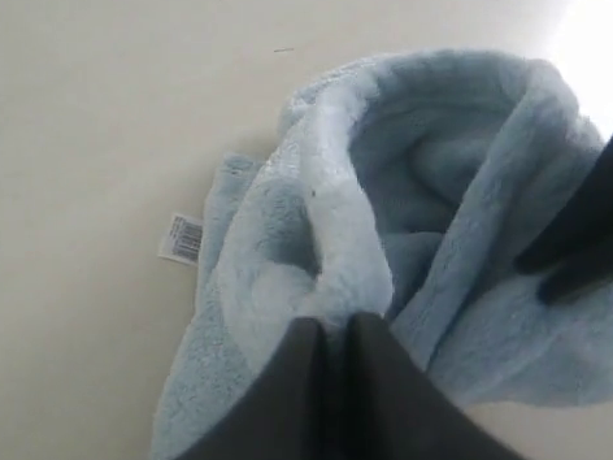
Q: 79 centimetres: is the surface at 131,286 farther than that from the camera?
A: No.
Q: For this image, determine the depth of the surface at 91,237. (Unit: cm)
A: It's roughly 32.8 centimetres from the lens.
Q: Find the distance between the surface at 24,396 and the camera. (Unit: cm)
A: Estimated at 27.6 centimetres.
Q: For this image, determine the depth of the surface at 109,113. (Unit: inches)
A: About 15.0 inches.
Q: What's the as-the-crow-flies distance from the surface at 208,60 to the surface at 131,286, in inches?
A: My estimate is 7.1 inches.
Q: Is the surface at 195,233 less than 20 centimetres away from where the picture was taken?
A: No.
